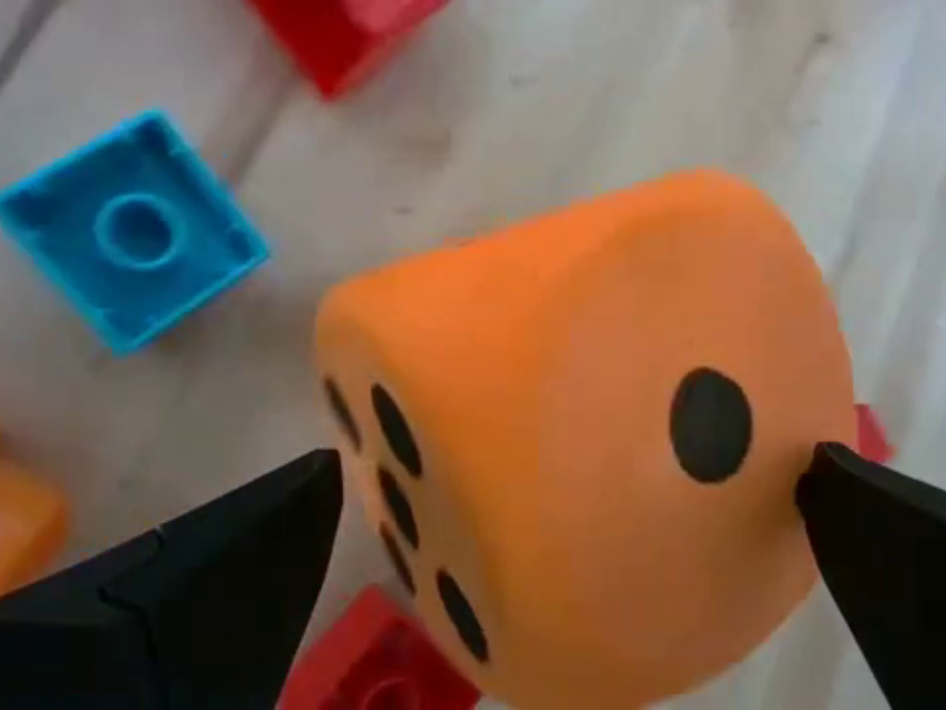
In the image, the die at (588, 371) is, relative to the blue block at (123, 217), on the right.
Along the image's vertical axis, the blue block at (123, 217) is displaced from the die in this direction: up.
